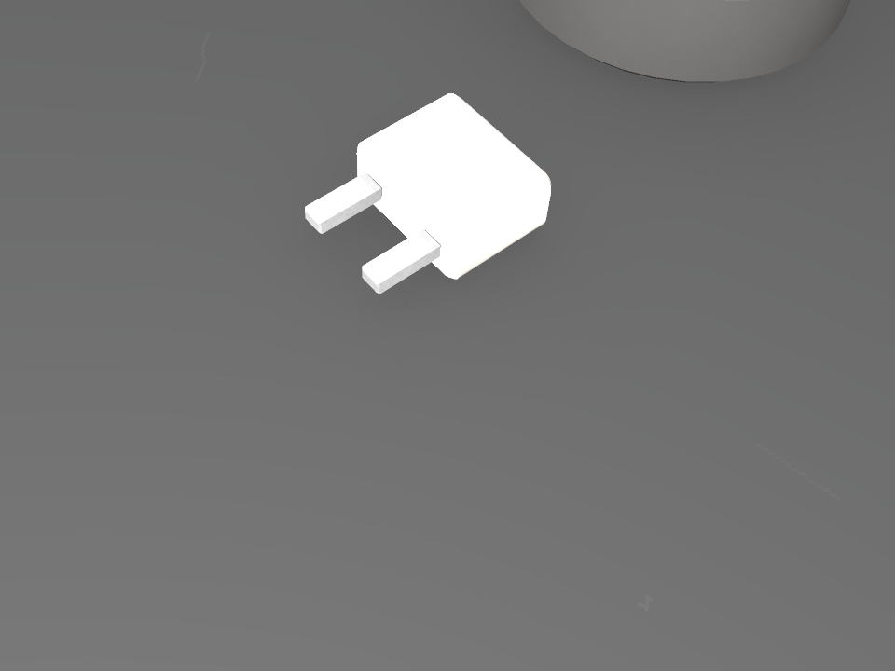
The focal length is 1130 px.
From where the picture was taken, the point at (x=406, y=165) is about 263 mm away.
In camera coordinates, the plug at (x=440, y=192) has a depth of 258 mm.
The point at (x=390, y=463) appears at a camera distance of 239 mm.
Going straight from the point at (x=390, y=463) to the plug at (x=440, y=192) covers 64 mm.
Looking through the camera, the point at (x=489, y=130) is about 270 mm away.
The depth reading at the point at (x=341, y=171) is 285 mm.
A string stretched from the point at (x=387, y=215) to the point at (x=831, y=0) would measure 130 mm.
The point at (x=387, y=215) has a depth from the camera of 275 mm.
